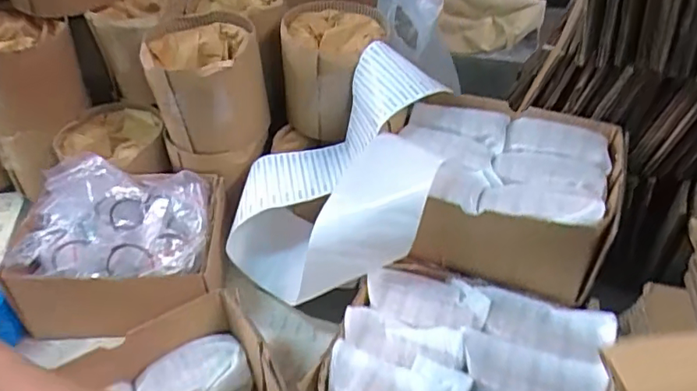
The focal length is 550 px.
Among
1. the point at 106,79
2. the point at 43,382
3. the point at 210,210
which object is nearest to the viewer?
the point at 43,382

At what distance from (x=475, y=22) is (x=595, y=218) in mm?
793

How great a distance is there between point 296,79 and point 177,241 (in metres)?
0.198

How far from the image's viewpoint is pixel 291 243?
563 millimetres

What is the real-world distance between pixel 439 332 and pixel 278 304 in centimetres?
19.5

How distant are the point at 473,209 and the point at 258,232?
8.51 inches

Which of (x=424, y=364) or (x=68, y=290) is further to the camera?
(x=68, y=290)

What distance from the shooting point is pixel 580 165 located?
484 mm

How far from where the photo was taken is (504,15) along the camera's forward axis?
1079 mm

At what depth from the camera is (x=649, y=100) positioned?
48.9cm

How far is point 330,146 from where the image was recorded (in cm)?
59.7

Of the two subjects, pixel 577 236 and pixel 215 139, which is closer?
pixel 577 236

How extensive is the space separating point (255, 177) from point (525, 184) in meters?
0.276

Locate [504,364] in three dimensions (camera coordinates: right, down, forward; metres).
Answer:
(0.123, 0.133, 0.434)

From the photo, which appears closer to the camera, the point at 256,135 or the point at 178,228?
the point at 178,228

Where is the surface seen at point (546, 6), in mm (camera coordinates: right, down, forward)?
(392, -375, 1094)

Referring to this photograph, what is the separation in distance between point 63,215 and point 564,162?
0.481 m

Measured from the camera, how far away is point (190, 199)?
0.541m

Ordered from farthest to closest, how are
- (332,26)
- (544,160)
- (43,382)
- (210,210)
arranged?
(332,26) → (210,210) → (544,160) → (43,382)

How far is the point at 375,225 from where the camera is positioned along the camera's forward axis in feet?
1.483

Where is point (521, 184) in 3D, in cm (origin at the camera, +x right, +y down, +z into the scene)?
(14.7, -1.0, 47.0)

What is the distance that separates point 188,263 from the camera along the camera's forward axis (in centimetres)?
52.0

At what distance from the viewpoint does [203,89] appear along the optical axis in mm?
549
